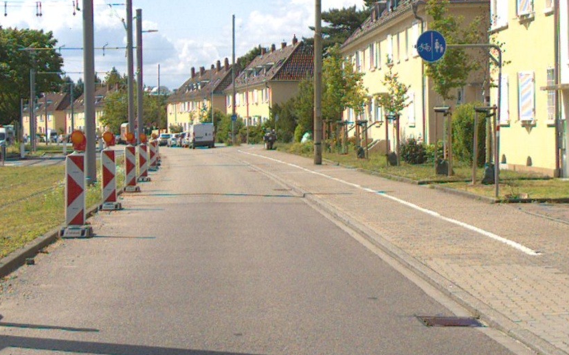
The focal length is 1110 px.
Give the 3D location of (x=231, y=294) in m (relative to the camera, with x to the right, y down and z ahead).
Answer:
(-0.51, 1.07, 10.68)

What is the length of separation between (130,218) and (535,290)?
10.6 m

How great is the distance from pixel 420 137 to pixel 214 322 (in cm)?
3664

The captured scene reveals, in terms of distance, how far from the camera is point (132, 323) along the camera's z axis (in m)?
9.00

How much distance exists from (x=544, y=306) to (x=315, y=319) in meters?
2.02

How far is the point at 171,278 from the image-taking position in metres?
11.8

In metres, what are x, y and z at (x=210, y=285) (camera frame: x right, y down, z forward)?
(-0.75, 1.04, 11.24)

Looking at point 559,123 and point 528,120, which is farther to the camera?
point 528,120

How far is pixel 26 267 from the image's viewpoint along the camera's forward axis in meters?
12.7

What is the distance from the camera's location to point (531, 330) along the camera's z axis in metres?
8.58

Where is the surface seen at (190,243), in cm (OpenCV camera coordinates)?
(-130, 87, 1537)

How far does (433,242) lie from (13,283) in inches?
227

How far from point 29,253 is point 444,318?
20.1 ft

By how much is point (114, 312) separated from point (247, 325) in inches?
53.4

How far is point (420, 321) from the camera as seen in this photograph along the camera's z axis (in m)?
9.26

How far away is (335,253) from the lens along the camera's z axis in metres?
14.1

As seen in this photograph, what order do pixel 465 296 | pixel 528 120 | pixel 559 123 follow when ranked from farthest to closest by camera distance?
pixel 528 120 > pixel 559 123 > pixel 465 296

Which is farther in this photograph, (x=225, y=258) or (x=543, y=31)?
(x=543, y=31)

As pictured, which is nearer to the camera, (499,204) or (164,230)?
(164,230)

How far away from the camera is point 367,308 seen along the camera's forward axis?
9923mm

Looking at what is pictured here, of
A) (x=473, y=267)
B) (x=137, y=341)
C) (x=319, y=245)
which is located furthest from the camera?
(x=319, y=245)

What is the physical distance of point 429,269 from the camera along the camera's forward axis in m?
12.2

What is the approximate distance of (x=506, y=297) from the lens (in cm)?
1020
